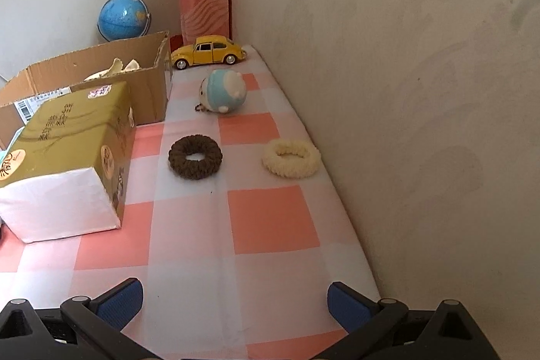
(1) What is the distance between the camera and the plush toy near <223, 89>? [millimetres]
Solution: 262mm.
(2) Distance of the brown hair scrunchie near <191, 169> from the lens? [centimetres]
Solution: 21.5cm.
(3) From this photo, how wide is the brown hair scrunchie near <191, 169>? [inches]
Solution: 1.6in.
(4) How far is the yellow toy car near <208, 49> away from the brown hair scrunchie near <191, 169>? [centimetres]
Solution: 27.0cm.
